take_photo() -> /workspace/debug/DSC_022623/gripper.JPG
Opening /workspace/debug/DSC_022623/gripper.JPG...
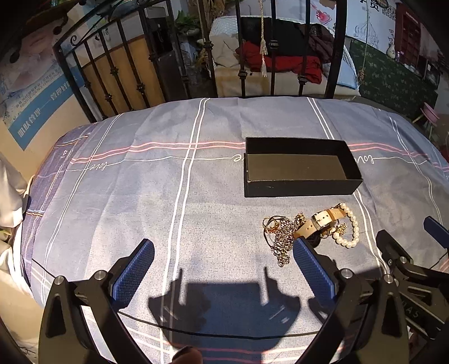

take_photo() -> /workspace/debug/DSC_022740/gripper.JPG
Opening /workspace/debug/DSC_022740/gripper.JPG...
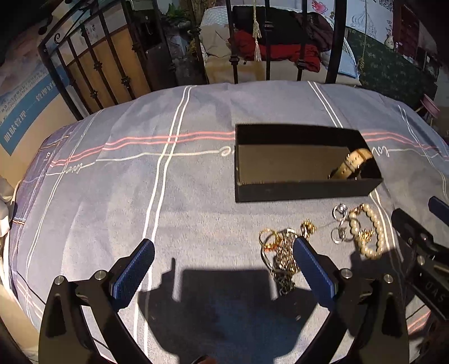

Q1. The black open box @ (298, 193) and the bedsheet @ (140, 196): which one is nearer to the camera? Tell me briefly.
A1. The black open box, I think.

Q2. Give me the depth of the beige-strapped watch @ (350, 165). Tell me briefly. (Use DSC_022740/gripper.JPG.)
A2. Estimated at 15.6 centimetres.

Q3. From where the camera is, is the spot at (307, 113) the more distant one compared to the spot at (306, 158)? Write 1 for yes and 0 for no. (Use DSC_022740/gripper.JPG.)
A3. 1

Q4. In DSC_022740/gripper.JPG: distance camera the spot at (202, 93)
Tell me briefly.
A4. That's 33.3 centimetres.

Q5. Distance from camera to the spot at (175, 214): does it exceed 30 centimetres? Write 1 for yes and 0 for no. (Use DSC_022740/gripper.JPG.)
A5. 0

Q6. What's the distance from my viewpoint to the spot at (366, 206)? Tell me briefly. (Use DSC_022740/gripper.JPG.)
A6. Maybe 17.2 centimetres.

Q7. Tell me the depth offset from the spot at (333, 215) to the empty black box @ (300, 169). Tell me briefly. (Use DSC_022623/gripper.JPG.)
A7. By about 11.3 centimetres.

